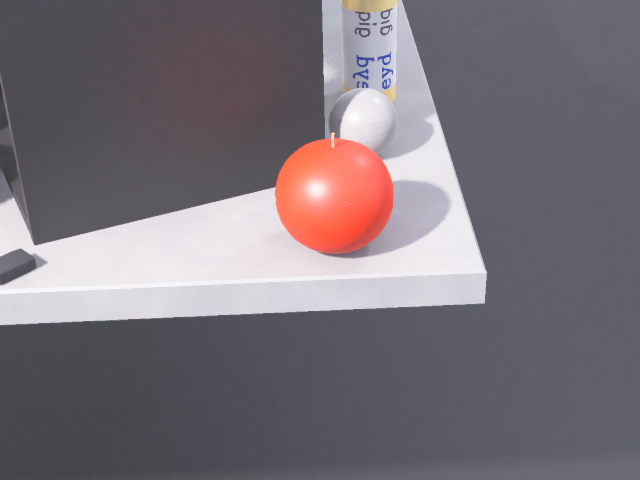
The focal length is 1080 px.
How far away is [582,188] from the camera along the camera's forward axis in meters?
2.090

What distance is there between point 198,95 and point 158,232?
0.105 metres

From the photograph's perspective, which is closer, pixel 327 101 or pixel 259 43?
pixel 259 43

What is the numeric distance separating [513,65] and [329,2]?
148.5cm

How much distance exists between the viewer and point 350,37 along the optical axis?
36.91 inches

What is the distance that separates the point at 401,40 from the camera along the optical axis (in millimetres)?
1100

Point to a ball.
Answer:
(364, 119)

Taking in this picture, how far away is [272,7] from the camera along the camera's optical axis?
0.771m

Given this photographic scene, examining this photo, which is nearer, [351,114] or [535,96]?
[351,114]

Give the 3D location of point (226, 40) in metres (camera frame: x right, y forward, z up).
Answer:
(-0.067, 0.768, 0.142)

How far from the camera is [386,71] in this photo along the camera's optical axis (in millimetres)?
952

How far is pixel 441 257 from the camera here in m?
0.756

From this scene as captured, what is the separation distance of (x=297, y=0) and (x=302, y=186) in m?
0.148

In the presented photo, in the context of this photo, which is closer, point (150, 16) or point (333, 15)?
point (150, 16)

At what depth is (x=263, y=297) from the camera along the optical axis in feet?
2.445

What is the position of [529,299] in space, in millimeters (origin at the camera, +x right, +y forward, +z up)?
(347, 1782, -98)

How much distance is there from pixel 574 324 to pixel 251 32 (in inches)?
42.89

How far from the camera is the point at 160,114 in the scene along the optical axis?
0.774 metres
